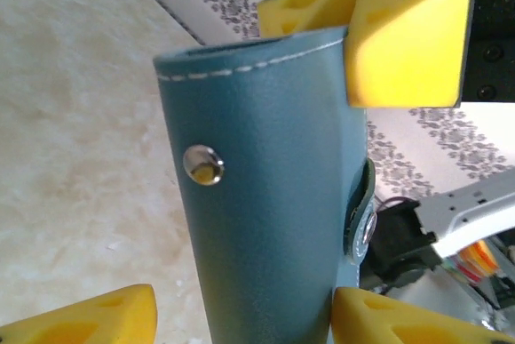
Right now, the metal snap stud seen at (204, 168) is 1.9 inches from the gripper tips.
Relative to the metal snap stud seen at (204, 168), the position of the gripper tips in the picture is lower.
